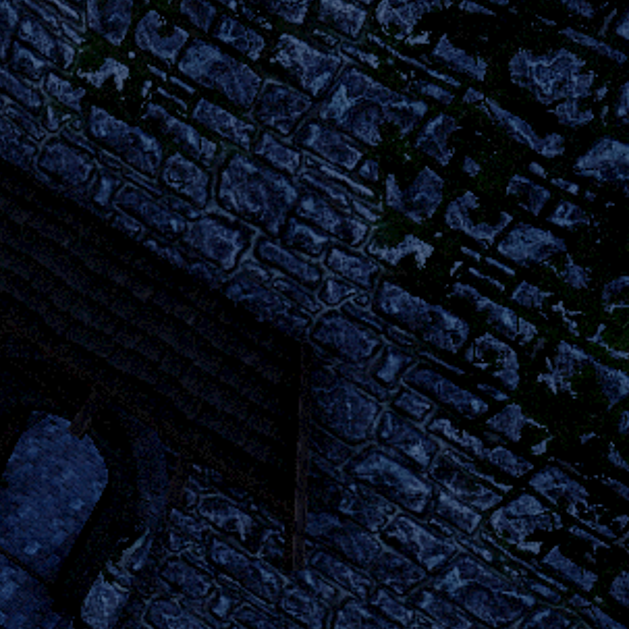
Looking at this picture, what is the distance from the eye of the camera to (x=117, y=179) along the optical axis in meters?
6.87

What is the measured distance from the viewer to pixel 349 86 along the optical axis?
6.44 metres

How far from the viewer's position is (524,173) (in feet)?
21.1

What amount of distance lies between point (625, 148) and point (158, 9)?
441 cm

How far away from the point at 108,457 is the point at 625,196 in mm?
6273

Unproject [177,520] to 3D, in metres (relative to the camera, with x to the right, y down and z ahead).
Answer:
(-1.63, 2.42, 7.58)

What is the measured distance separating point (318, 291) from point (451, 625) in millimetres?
3820

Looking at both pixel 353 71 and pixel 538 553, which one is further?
pixel 538 553

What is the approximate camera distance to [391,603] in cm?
742

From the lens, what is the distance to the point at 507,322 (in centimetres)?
670

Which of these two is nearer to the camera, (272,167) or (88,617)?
(272,167)

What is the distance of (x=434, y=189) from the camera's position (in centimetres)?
654

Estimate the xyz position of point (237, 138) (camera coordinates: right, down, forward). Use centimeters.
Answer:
(-81, -175, 665)

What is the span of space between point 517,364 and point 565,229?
129 centimetres

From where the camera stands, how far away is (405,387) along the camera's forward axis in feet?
22.8

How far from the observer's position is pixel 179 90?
662 centimetres

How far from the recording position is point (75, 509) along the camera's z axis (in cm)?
1098

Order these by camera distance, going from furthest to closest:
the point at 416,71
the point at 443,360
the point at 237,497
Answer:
1. the point at 237,497
2. the point at 443,360
3. the point at 416,71

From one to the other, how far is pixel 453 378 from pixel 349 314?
1164mm

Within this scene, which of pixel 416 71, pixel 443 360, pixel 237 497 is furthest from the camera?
pixel 237 497

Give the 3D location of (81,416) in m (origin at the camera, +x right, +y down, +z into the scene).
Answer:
(-2.37, 1.04, 6.40)

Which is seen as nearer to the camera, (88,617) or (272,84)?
(272,84)

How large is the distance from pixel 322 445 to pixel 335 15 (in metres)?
4.21
